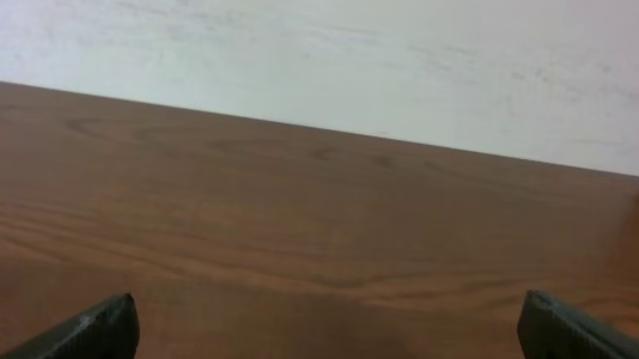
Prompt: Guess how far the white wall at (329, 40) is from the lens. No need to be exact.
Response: 0.54 metres

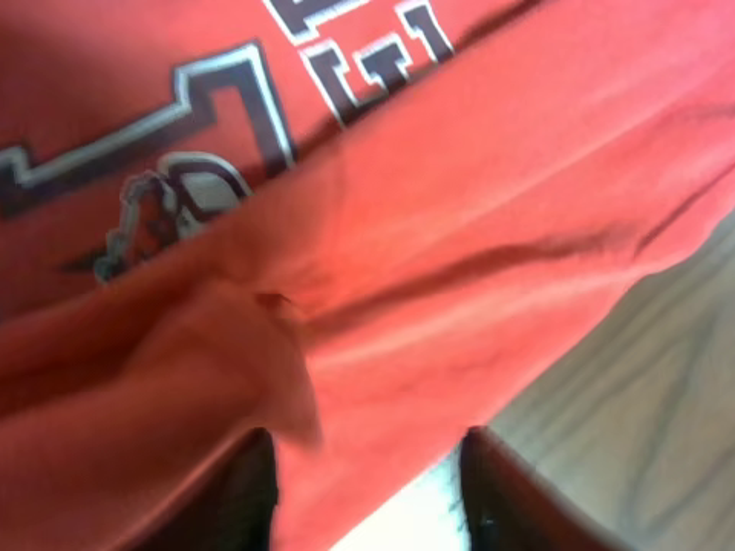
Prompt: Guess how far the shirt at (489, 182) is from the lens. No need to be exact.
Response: 0.18 metres

